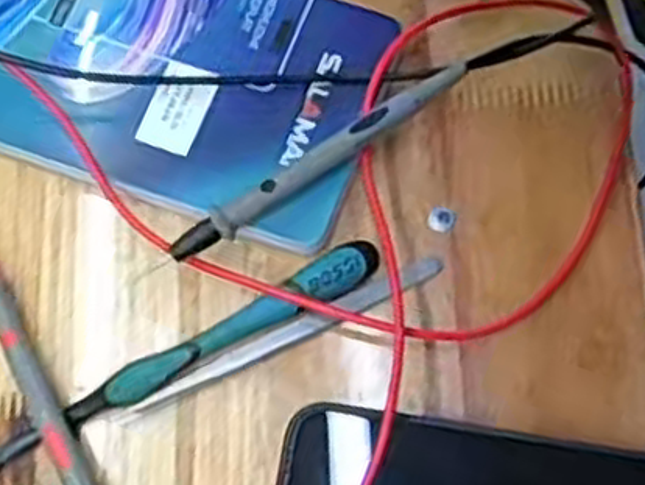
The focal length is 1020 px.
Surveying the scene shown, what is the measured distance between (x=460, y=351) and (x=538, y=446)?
0.046 meters

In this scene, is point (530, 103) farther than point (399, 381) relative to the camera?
Yes

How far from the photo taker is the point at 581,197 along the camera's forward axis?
1.299 feet

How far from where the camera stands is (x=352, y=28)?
0.403m

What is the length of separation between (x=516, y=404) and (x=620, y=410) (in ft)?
0.121

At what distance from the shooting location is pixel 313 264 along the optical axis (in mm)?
378

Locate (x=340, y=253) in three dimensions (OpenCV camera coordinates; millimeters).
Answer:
(7, 4, 377)

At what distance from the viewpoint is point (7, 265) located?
1.295 ft

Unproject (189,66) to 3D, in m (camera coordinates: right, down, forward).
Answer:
(-0.052, -0.068, 0.399)

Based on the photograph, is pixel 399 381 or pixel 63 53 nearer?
pixel 399 381

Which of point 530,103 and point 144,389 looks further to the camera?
point 530,103

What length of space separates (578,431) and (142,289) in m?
0.168

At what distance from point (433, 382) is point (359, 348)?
3.0 centimetres

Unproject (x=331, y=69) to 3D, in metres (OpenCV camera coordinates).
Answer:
(0.003, -0.067, 0.398)

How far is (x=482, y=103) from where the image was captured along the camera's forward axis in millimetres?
407

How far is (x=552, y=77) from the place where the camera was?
1.345ft

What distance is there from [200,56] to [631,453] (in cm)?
21.8

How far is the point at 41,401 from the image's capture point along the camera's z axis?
367mm

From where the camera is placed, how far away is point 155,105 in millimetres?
394

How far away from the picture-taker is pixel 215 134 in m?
0.391

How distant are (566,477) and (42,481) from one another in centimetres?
18.6
